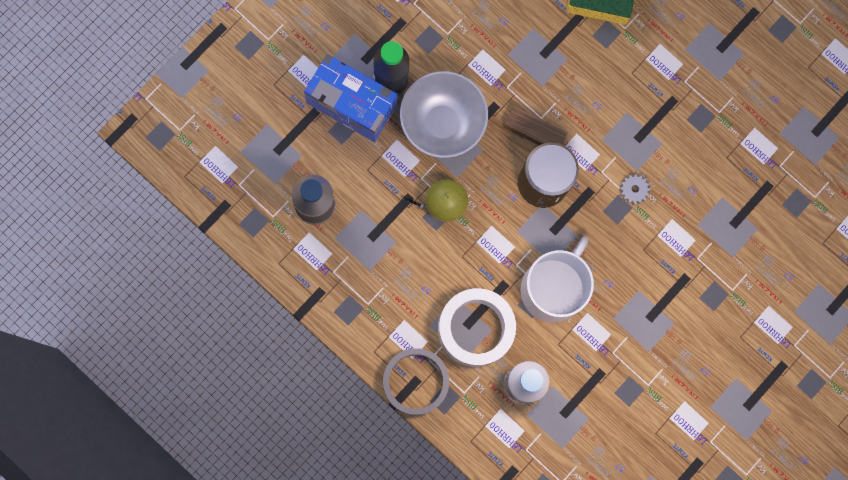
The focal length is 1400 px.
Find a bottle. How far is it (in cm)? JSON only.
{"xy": [391, 67], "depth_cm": 191.7}
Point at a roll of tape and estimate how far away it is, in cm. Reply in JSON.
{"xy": [431, 358], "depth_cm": 196.3}
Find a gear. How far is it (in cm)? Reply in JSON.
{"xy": [638, 185], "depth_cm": 201.7}
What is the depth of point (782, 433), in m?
1.99
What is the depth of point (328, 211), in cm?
195.3
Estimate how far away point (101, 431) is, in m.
2.35
